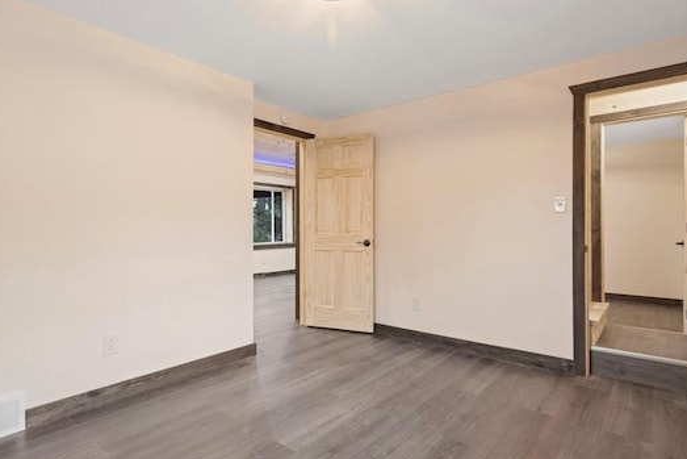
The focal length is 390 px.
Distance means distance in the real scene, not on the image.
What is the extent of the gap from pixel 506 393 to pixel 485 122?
2.19 metres

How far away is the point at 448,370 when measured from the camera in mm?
3106

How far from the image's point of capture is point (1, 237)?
6.62ft

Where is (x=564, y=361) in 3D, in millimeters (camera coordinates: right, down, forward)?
(1687, 1007, 3074)

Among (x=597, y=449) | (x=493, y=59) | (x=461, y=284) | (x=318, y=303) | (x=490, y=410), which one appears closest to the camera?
(x=597, y=449)

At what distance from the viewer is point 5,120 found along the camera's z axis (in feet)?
6.68

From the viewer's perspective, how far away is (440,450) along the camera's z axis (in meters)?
1.98

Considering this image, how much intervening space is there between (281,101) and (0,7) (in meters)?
2.21

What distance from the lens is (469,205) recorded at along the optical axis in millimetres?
3561

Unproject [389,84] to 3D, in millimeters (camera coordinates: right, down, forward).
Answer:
(398, -1269, 3448)

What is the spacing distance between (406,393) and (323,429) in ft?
2.36

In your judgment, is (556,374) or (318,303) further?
(318,303)

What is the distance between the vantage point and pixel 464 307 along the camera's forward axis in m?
3.59

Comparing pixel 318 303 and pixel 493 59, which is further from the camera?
pixel 318 303

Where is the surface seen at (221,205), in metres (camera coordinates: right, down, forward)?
(-1.00, -0.19, 3.14)

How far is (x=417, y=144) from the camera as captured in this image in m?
3.91

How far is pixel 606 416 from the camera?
7.78ft

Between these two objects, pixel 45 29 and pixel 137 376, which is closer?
pixel 45 29

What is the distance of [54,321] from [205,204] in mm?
1244

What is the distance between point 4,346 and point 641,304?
22.9 ft

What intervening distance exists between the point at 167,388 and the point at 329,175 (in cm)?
262

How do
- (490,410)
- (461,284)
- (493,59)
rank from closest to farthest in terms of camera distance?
1. (490,410)
2. (493,59)
3. (461,284)

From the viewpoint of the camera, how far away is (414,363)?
3.25 metres
